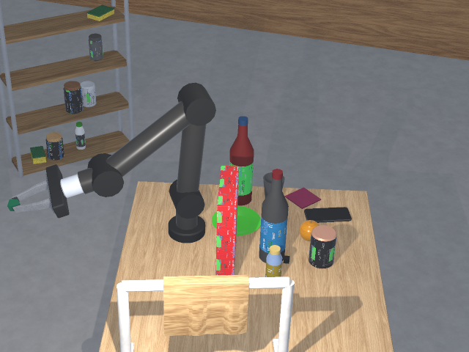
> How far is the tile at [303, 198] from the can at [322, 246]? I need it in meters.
0.36 metres
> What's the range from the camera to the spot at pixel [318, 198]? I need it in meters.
2.77 metres
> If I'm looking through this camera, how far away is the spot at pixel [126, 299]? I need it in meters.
1.99 metres
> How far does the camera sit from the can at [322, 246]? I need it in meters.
2.43 metres
